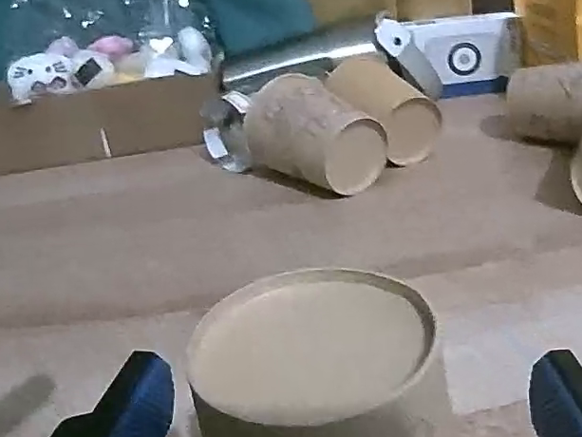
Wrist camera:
estimated width of the brown paper cup at (299, 129) = 6 centimetres.
the cardboard box at (146, 116) distance from the brown paper cup at (299, 129) = 20 centimetres.
closer to camera (the cardboard box at (146, 116) vs the brown paper cup at (299, 129)) = The brown paper cup.
object length the brown paper cup at (299, 129) = 10 centimetres.
